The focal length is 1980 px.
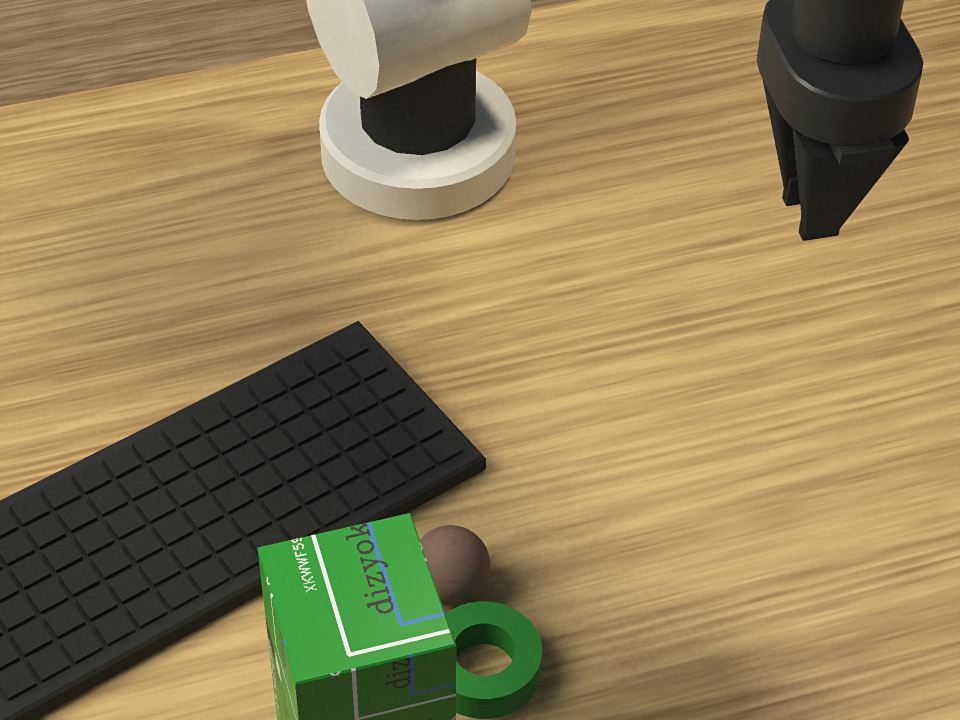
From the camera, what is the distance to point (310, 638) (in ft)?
2.685

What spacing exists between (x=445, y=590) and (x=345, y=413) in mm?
143

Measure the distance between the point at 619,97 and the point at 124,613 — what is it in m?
0.518

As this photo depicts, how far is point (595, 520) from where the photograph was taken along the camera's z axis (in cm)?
110.3

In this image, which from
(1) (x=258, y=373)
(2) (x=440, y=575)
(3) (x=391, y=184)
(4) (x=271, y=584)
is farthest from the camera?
(3) (x=391, y=184)

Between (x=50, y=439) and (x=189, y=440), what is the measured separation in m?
0.085

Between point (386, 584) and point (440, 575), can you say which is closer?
point (386, 584)

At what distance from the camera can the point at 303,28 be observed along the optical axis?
2.549 m

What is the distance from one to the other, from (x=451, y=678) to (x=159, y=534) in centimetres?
29.0

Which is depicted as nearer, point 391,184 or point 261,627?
point 261,627

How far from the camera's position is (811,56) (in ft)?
2.695

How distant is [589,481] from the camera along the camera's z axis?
112.2 cm

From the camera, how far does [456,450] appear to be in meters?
1.114

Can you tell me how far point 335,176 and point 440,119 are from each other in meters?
0.082

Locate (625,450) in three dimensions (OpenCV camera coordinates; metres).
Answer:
(0.083, 0.052, 1.138)

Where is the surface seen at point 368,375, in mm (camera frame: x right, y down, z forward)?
(-65, 9, 1151)

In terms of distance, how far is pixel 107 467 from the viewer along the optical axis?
110.5cm

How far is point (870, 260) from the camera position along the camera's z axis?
1243 millimetres

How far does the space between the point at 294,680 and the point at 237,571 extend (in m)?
0.257

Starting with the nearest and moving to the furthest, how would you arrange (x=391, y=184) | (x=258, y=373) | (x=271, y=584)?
1. (x=271, y=584)
2. (x=258, y=373)
3. (x=391, y=184)

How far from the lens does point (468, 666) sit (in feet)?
3.406

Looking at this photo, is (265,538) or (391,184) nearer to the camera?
(265,538)

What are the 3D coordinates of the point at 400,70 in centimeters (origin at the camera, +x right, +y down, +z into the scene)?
(-4.7, -17.1, 117.3)
